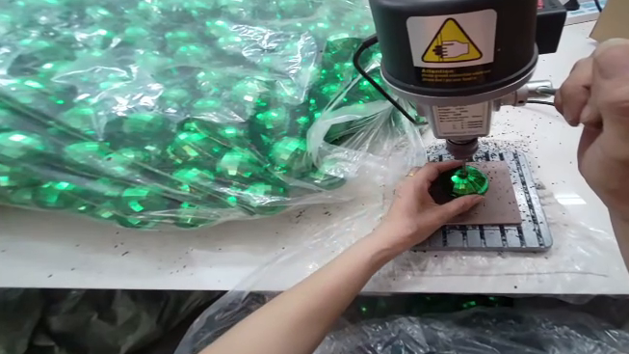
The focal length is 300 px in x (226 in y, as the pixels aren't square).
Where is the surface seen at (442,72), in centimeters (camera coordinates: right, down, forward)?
(6.2, -6.7, 13.0)

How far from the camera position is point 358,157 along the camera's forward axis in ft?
1.268

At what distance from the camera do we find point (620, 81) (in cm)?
8.0

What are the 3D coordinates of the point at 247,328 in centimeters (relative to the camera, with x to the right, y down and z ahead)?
(-4.8, 16.6, 31.5)

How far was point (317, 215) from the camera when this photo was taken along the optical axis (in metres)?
0.475

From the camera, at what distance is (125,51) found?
436mm

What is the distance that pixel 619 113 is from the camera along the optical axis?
86 millimetres

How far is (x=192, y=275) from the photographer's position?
506 mm

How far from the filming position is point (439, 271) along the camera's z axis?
1.157ft

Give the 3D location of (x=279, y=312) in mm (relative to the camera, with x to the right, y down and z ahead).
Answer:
(-23, 153, 314)

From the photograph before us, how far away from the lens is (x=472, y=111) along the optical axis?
0.180m

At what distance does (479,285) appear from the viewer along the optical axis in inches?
12.87
